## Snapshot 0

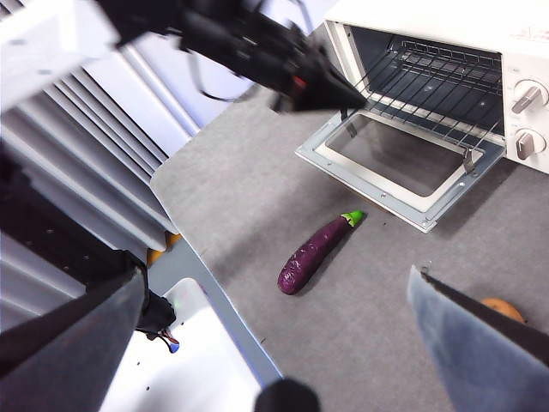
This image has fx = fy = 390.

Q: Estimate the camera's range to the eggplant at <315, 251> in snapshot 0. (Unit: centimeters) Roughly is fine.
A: 56 centimetres
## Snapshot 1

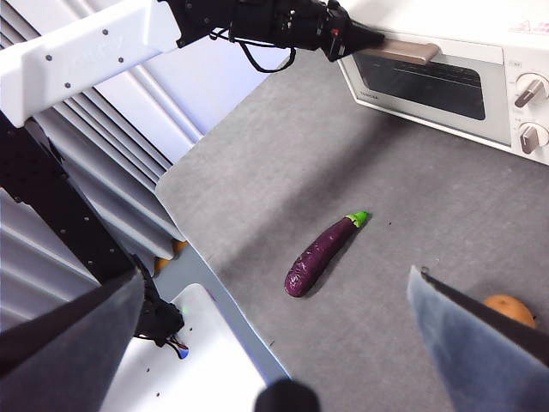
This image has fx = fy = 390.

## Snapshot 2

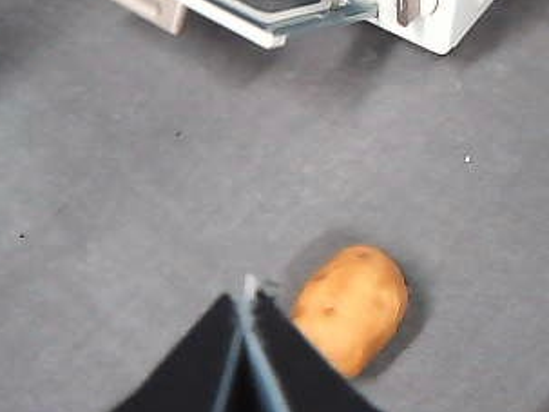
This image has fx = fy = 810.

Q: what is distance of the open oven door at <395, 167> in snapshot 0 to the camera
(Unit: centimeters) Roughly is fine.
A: 63 centimetres
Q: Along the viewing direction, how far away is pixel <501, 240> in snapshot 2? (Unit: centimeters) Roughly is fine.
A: 58 centimetres
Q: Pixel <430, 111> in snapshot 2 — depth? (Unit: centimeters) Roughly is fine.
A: 64 centimetres
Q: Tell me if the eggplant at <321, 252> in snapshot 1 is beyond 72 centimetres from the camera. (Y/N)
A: N
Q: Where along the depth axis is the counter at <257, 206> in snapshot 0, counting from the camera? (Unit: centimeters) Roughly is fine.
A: 72 centimetres
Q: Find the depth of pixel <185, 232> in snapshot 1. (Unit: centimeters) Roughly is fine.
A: 78 centimetres
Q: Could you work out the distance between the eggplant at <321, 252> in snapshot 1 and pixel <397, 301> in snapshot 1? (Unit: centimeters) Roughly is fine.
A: 12 centimetres
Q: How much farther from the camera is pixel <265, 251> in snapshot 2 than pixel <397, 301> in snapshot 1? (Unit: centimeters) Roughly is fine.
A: 8 centimetres
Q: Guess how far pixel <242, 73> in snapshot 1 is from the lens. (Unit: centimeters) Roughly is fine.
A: 160 centimetres
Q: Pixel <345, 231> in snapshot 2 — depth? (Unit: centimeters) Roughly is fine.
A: 59 centimetres
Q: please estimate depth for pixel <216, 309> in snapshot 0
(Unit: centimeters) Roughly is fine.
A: 63 centimetres
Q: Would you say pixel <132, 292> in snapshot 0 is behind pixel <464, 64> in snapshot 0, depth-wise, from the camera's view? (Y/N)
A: N
